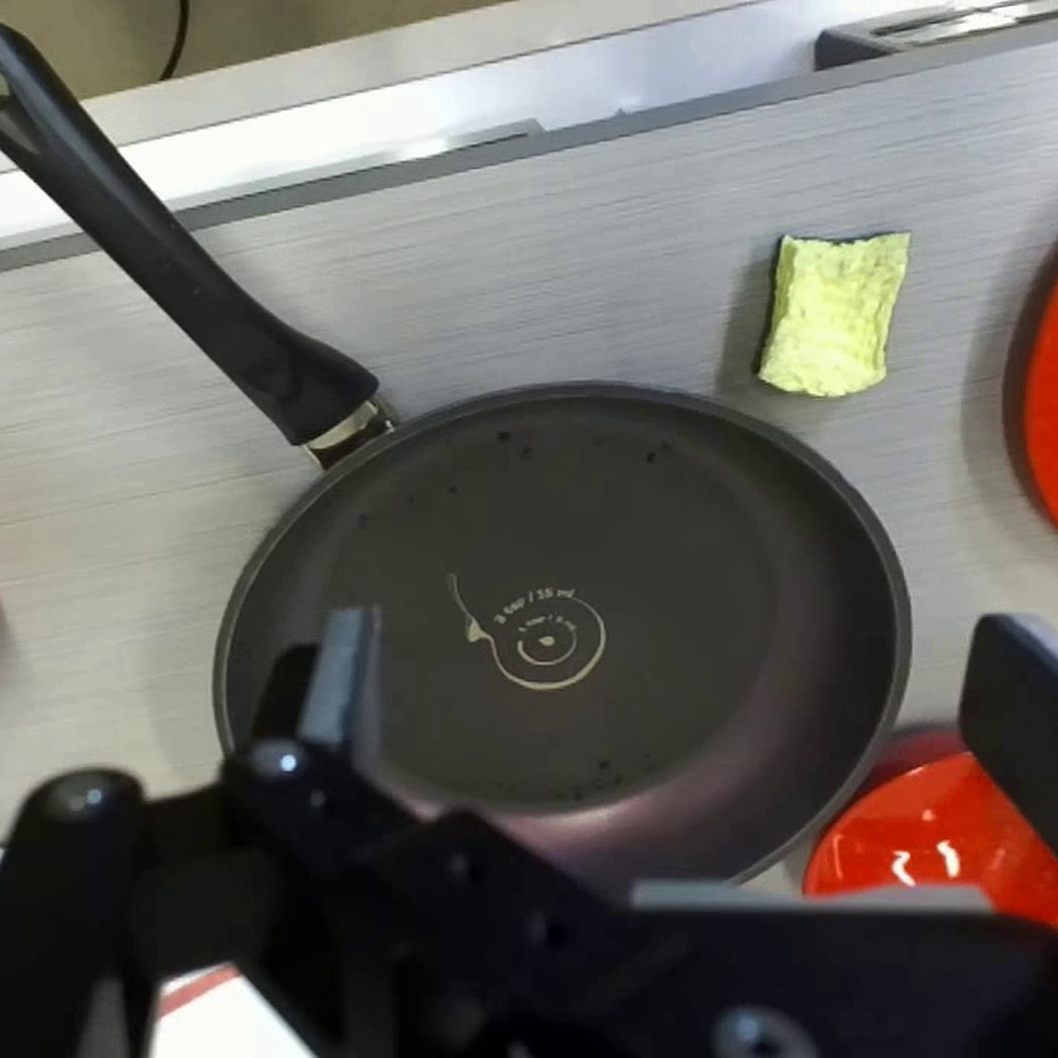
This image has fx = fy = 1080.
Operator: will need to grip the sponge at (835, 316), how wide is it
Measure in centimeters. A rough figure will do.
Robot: 5cm
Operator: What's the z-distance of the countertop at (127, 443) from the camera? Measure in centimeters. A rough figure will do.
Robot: 48cm
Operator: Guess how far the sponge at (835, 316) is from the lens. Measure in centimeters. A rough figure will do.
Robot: 45cm
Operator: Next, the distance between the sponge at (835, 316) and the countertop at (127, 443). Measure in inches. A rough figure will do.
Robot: 12in
